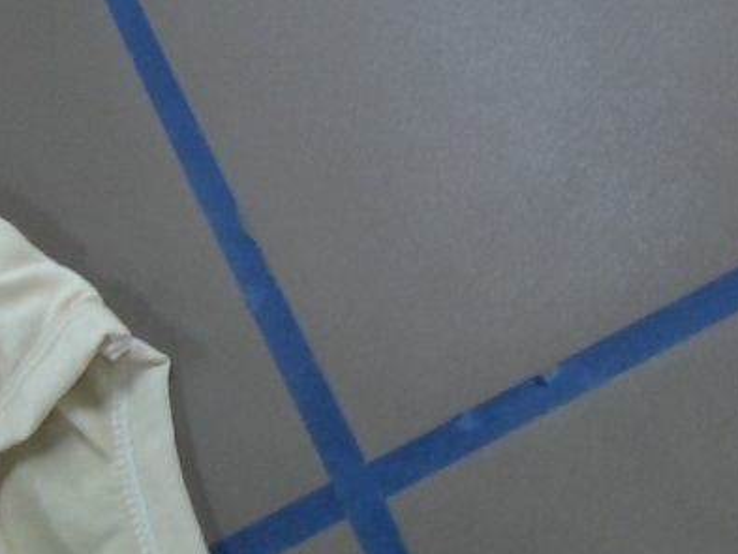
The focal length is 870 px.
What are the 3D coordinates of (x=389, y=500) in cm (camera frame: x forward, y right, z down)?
(20.5, 0.5, 5.3)

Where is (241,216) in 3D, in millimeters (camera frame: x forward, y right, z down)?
(251, -36, -17)

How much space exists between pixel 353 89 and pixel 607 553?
5.87 inches

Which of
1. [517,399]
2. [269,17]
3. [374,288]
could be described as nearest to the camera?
[517,399]

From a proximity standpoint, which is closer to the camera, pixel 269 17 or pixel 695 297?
pixel 695 297

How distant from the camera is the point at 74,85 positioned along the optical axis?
28.7 cm

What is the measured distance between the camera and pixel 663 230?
219 millimetres

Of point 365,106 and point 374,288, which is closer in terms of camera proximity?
point 374,288

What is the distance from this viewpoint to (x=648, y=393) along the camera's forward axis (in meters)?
0.201

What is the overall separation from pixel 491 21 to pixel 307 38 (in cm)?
5.7

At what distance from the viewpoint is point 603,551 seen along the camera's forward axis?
18.8 cm

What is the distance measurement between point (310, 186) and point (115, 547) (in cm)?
10.9

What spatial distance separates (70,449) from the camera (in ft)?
0.760

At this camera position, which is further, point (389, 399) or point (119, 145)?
point (119, 145)

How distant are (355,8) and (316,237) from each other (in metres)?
0.080

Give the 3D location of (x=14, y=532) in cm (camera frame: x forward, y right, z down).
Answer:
(22.5, -9.1, 6.6)

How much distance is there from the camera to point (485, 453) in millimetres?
204

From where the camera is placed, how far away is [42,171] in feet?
0.902

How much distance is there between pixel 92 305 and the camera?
232mm

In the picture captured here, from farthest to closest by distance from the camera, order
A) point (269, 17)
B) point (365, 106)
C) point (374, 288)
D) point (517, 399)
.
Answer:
point (269, 17)
point (365, 106)
point (374, 288)
point (517, 399)

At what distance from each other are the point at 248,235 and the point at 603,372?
0.105m

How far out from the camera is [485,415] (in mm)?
208

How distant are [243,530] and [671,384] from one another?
109mm
